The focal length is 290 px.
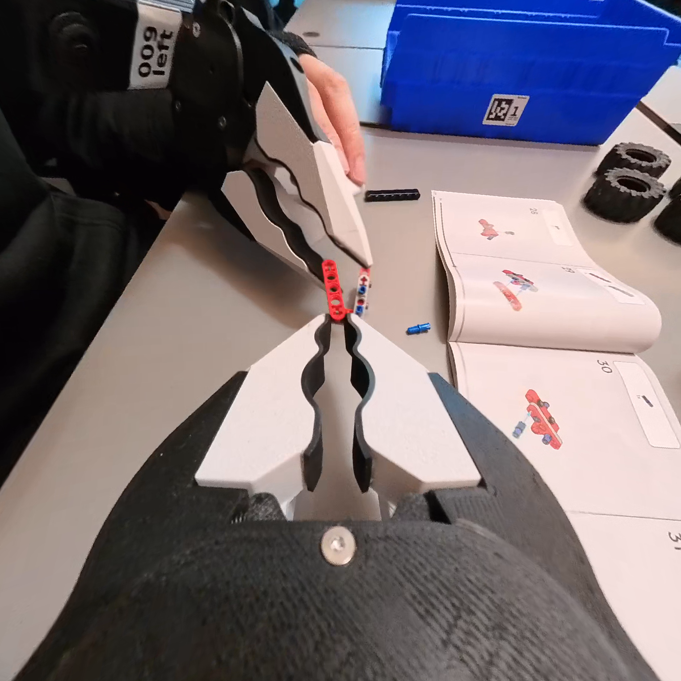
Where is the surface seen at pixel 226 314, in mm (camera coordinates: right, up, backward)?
(-83, 19, -211)

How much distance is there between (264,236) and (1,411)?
220mm

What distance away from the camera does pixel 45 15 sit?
0.11 metres

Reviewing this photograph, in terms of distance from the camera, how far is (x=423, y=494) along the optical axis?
62 mm

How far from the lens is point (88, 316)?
24.4cm

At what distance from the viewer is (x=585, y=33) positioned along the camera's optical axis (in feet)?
0.93

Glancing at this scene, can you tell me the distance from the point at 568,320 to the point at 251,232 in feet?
0.70

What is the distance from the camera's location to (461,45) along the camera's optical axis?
299 millimetres

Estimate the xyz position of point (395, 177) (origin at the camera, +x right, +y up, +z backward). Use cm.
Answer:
(5.9, 17.7, -31.8)

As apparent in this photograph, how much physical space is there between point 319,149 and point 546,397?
0.19 meters

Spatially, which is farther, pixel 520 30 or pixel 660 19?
pixel 660 19

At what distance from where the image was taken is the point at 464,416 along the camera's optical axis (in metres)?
0.08

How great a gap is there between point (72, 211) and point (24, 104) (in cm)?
10.2

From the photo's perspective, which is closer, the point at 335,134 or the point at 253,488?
the point at 253,488

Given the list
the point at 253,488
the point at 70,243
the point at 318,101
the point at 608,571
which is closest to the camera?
the point at 253,488

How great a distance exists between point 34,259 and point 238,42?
21.1cm

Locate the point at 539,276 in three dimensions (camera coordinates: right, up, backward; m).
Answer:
(0.145, 0.047, -0.214)

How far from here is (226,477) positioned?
0.06 metres

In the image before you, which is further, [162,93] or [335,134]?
[162,93]

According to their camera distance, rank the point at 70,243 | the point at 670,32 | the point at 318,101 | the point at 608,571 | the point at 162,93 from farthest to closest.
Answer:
1. the point at 670,32
2. the point at 162,93
3. the point at 70,243
4. the point at 318,101
5. the point at 608,571

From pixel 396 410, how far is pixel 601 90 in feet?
1.51

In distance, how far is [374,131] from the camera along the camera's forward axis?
377 mm

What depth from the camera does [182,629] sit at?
0.04 m
